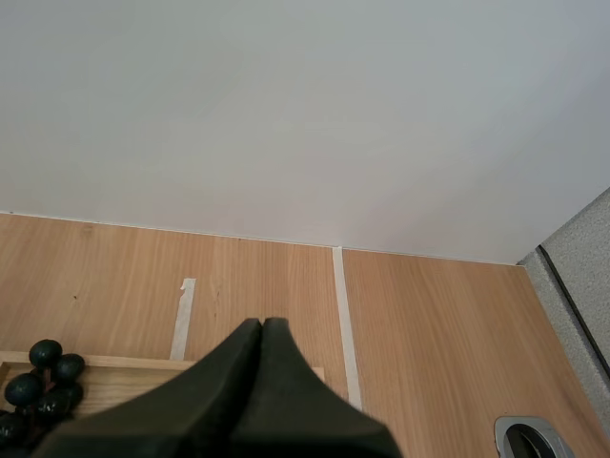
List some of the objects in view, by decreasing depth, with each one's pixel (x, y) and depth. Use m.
- wooden tray: [107, 382], 0.297 m
- dark green grape bunch: [47, 396], 0.253 m

